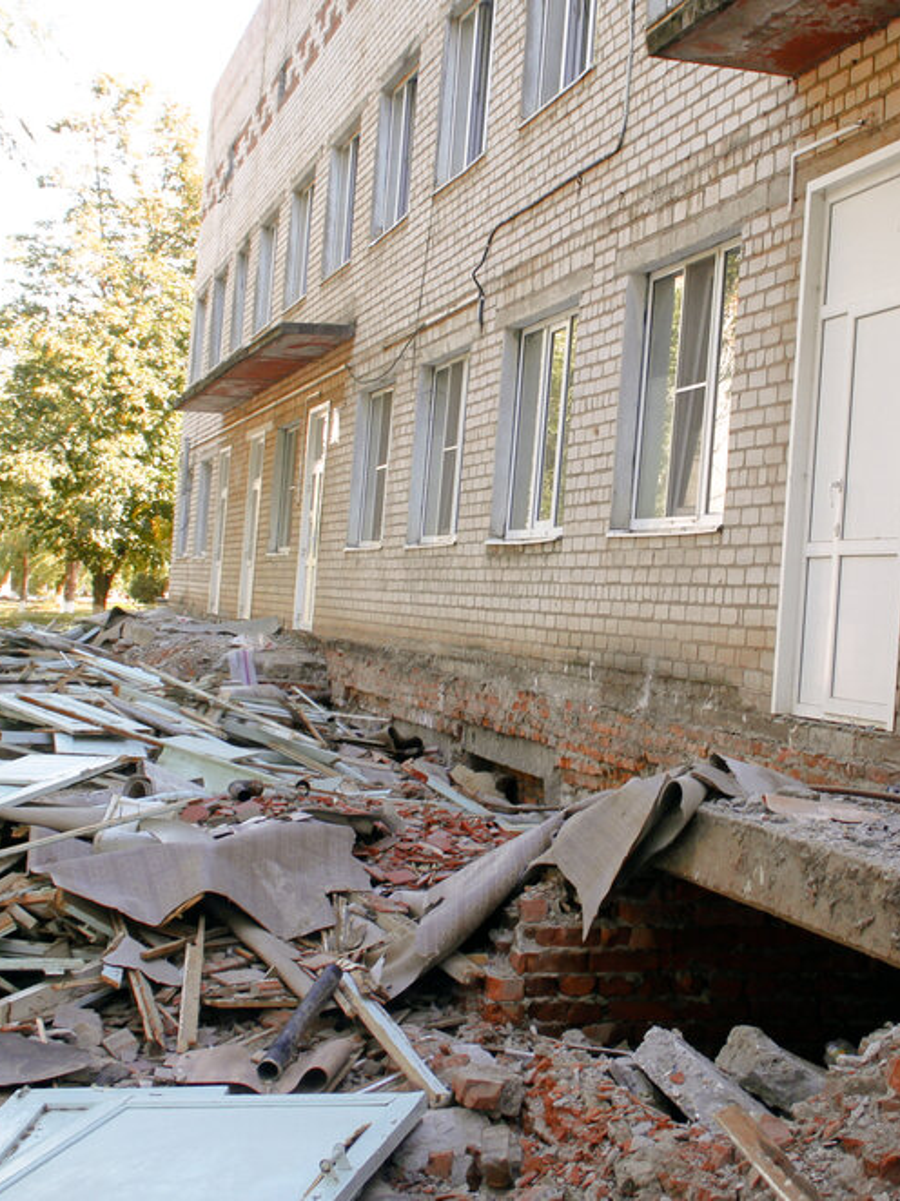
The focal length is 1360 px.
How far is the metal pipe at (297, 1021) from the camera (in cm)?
439.5
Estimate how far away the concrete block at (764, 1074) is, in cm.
392.6
